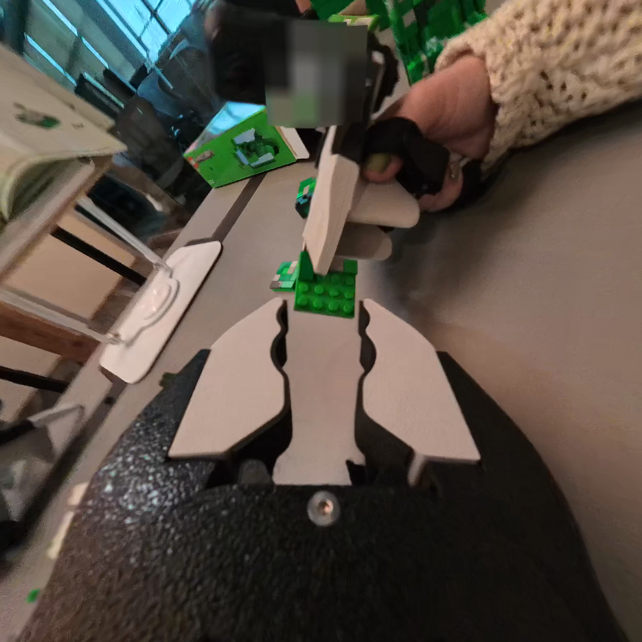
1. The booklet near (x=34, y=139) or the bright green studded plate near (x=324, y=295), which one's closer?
bright green studded plate
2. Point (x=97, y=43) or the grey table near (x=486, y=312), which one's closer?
grey table near (x=486, y=312)
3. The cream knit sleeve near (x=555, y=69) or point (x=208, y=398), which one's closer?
point (x=208, y=398)
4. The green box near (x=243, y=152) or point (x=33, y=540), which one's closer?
point (x=33, y=540)
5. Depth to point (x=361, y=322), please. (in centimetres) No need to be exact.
12
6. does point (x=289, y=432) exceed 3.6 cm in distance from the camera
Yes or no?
yes
